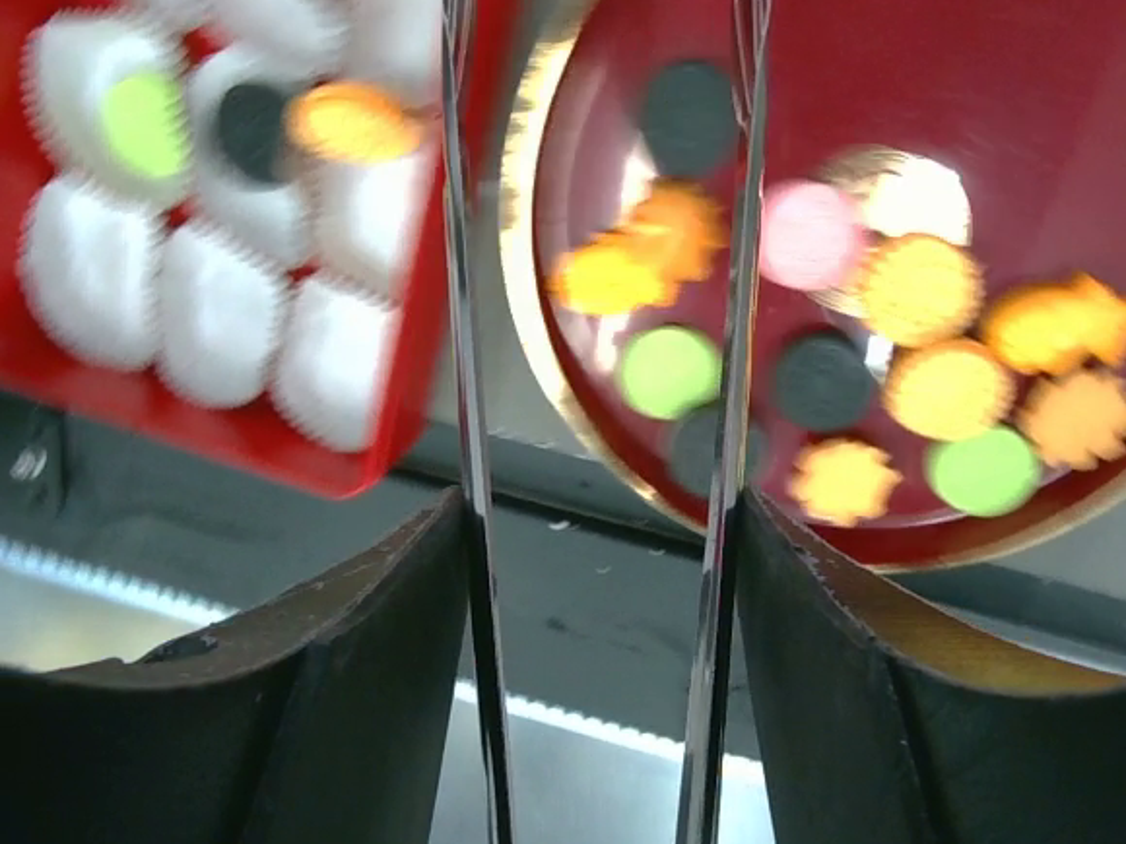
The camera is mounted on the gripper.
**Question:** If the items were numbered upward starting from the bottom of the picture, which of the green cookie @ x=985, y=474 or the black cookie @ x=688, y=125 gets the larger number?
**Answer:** The black cookie.

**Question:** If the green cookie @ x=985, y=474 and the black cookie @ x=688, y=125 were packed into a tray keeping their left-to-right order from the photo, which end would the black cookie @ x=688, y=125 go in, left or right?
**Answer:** Left.

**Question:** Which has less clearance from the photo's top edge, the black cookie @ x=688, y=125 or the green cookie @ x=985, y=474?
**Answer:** The black cookie.

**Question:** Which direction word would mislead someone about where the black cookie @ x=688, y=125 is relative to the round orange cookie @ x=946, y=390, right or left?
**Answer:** Right.

